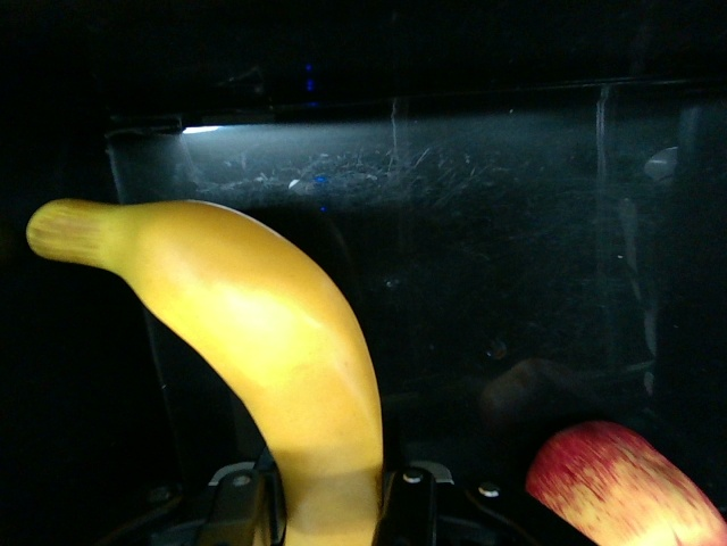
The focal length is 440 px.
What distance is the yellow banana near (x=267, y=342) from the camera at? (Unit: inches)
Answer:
approximately 4.1 inches
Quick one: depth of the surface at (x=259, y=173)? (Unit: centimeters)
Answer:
approximately 17.3 centimeters
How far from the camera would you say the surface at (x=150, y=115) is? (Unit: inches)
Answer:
approximately 6.4 inches
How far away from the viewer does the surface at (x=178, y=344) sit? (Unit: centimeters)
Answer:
approximately 18.9 centimeters
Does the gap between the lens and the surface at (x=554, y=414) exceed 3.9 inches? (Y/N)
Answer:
Y
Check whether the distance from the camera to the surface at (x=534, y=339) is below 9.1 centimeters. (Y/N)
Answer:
N
